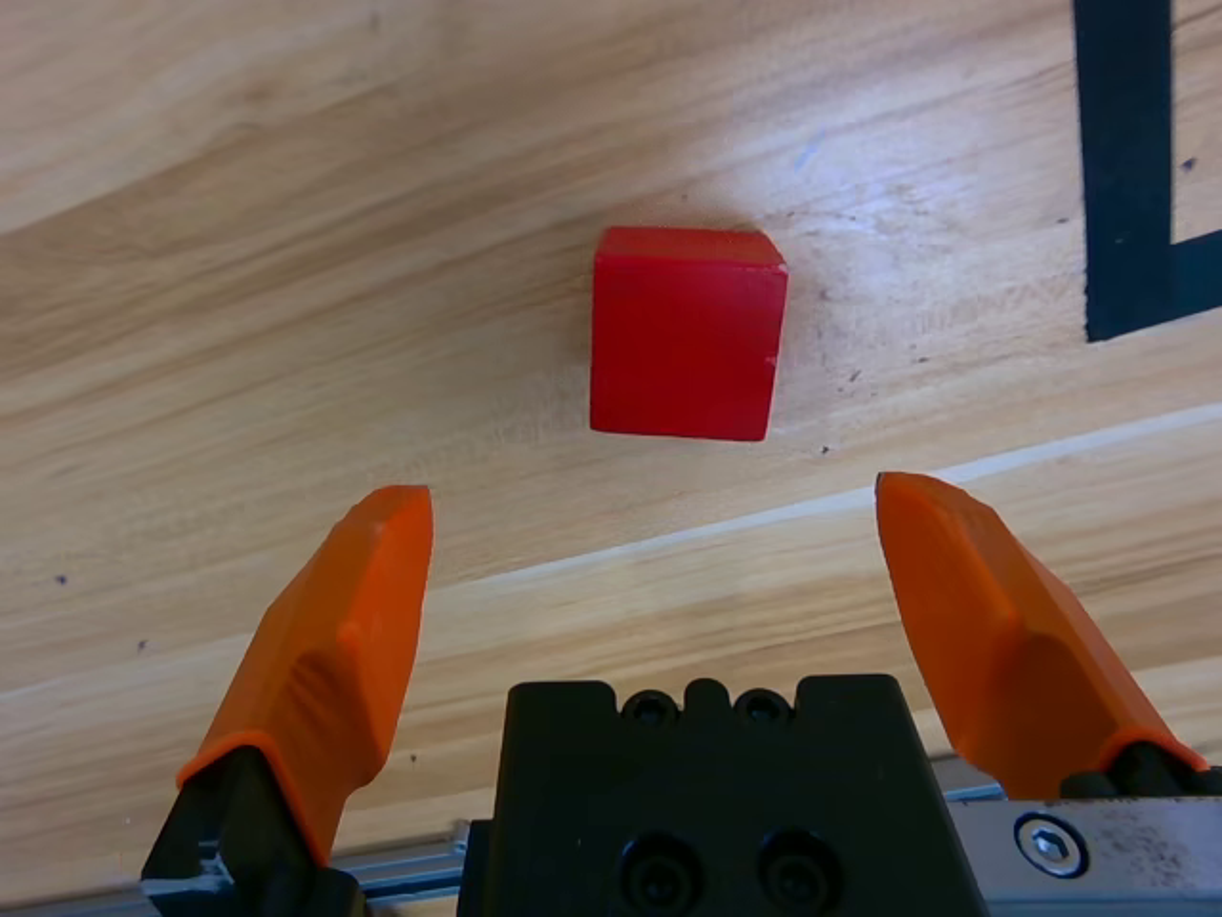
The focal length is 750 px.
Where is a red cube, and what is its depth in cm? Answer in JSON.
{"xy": [690, 300], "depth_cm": 15.6}
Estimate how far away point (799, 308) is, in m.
0.196
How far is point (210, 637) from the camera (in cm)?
26.1
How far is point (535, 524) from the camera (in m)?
0.232
